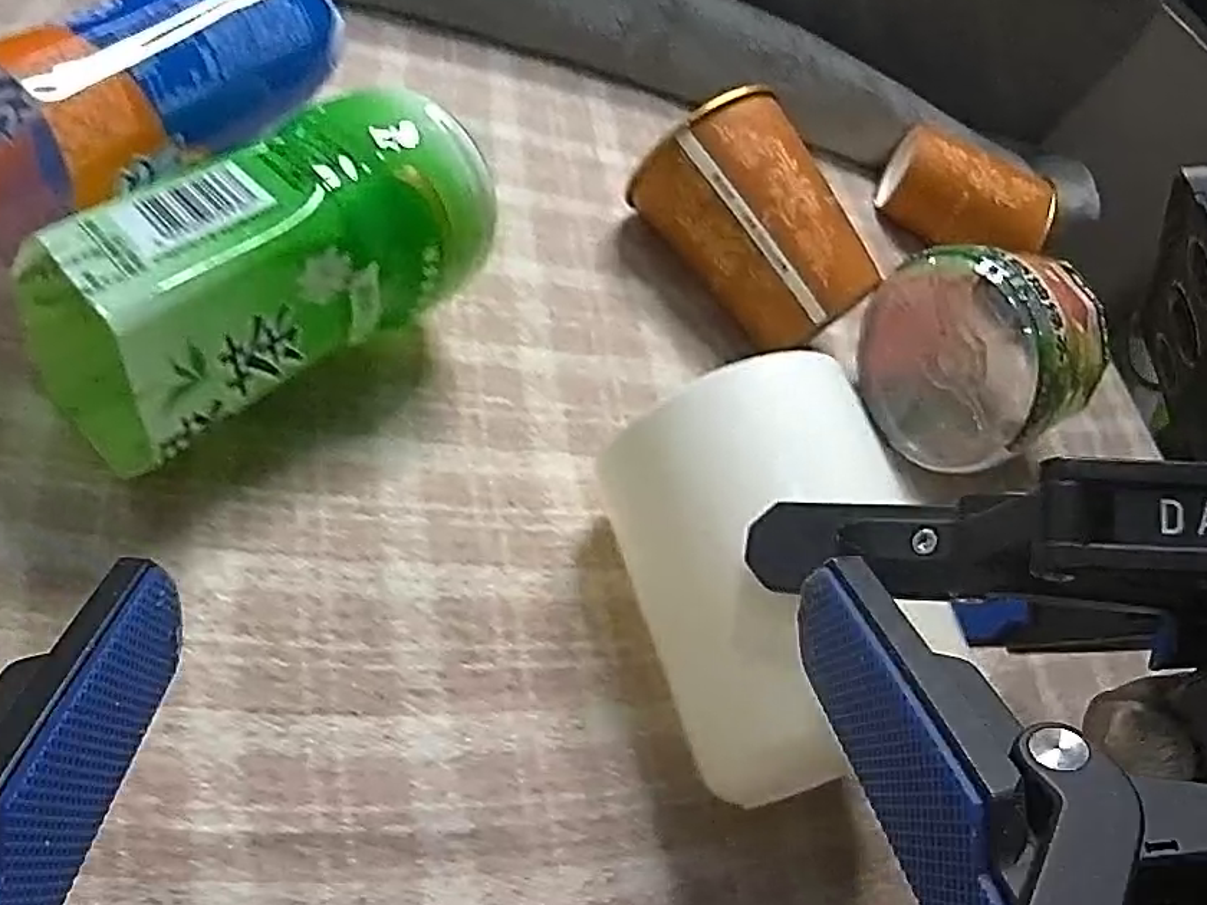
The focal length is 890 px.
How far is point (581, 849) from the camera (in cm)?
17.5
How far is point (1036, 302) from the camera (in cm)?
25.9
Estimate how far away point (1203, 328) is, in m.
0.15
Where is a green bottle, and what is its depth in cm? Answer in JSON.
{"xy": [200, 289], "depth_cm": 17.1}
